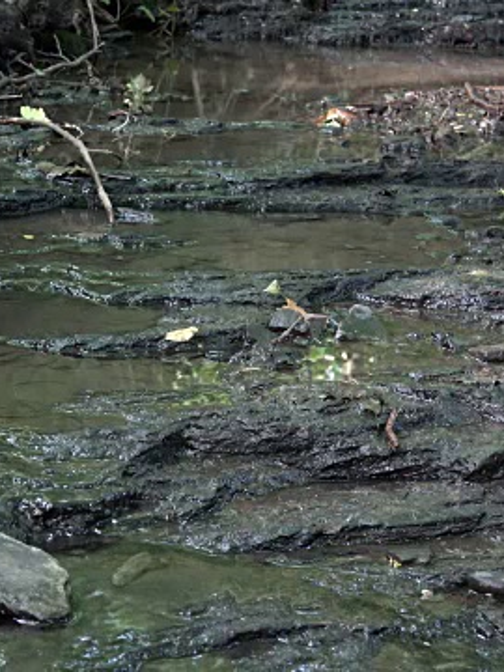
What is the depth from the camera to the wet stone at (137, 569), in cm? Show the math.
Opposite edges: (111, 584), (160, 557)
Actual size across the line of sight ≈ 15.5 cm
Apparent size = √((160 - 111)² + (584 - 557)²) = 56 px
Focal length ≈ 1160 px
Depth = focal length × actual size / apparent size = 1160 × 15.5 / 56 = 321.1 cm
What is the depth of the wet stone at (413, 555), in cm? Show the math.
Opposite edges: (386, 555), (433, 555)
Actual size across the line of sight ≈ 13.2 cm
Apparent size = 433 - 386 = 47 px
Depth = focal length × actual size / apparent size = 1160 × 13.2 / 47 = 325.8 cm
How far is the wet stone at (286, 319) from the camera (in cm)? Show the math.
Opposite edges: (267, 323), (310, 327)
Actual size across the line of sight ≈ 17.6 cm
Apparent size = √((310 - 267)² + (327 - 323)²) = 43 px
Depth = focal length × actual size / apparent size = 1160 × 17.6 / 43 = 474.8 cm
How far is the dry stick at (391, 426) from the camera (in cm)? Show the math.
Opposite edges: (392, 409), (393, 449)
Actual size across the line of sight ≈ 13.2 cm
Apparent size = √((393 - 392)² + (449 - 409)²) = 40 px
Depth = focal length × actual size / apparent size = 1160 × 13.2 / 40 = 382.8 cm
